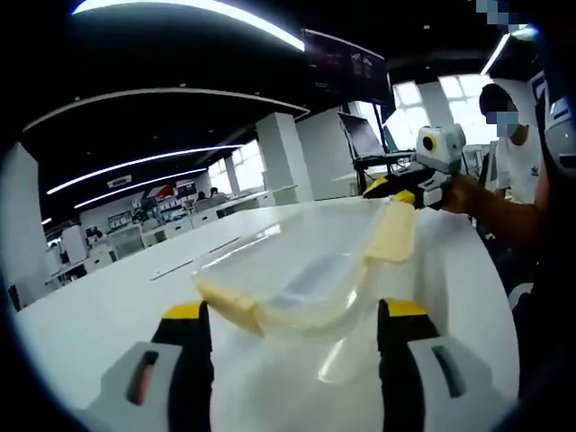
The surface at (x=260, y=203) lies at roughly 3.07 m from the camera.
The surface at (x=187, y=89) and the surface at (x=211, y=153) differ in depth, and the closer of them is the surface at (x=187, y=89).
The depth of the surface at (x=278, y=133) is 4.17 m.
The surface at (x=215, y=221) has a depth from the camera of 1.08 m.
